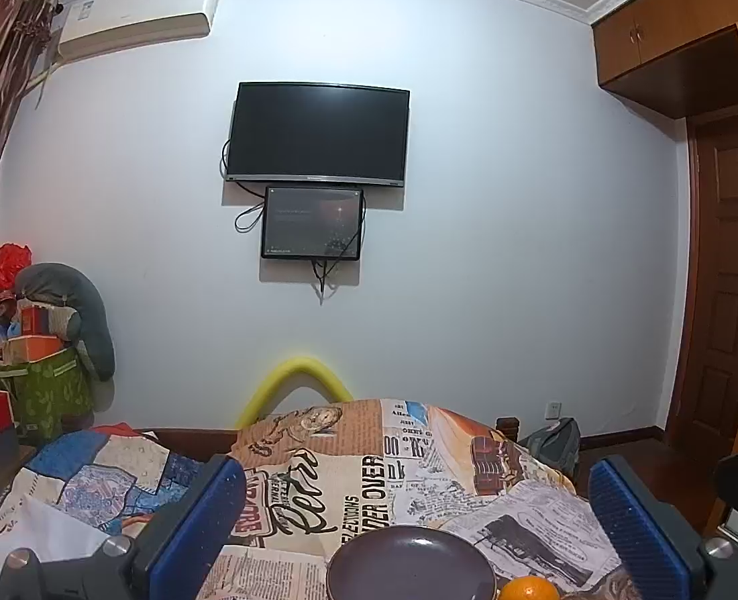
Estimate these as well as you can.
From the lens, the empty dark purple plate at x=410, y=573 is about 0.4 meters away.
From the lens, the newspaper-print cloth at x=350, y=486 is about 0.7 meters away.
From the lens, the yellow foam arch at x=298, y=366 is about 1.7 meters away.
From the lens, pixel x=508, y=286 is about 1.8 meters away.
